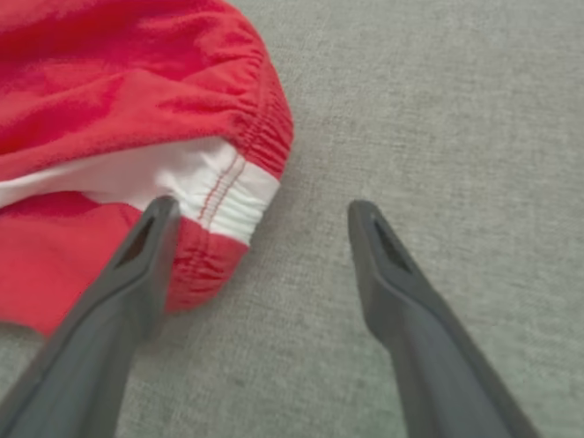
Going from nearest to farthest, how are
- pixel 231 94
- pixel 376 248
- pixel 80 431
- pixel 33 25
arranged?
pixel 80 431
pixel 376 248
pixel 231 94
pixel 33 25

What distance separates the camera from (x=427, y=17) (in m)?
0.197

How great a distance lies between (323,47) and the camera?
18.9cm

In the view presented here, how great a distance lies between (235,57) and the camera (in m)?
0.121

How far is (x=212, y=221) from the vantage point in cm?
10.5

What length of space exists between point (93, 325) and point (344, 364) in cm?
6.3

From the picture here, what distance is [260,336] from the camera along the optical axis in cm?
11.6

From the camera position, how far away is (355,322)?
115 millimetres

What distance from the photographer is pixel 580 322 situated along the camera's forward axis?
109 mm

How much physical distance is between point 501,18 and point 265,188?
6.04 inches

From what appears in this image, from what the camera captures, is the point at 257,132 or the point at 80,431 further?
the point at 257,132

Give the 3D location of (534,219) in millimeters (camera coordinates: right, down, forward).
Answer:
(69, 0, 127)

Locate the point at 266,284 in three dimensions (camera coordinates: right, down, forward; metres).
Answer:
(-0.007, 0.018, 0.124)

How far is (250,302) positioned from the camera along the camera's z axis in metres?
0.121

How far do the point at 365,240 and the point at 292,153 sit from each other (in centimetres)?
6.5

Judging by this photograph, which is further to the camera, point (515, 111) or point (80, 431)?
point (515, 111)

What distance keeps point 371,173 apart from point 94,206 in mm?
87

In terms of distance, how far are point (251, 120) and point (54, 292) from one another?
2.87 inches

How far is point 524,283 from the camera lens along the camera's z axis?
11.6 cm

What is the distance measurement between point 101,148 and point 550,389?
4.82 inches

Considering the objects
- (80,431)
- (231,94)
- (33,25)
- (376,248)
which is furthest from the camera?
(33,25)

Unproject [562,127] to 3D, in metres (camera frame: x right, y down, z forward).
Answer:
(0.091, -0.031, 0.146)

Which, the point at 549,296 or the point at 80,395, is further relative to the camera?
the point at 549,296
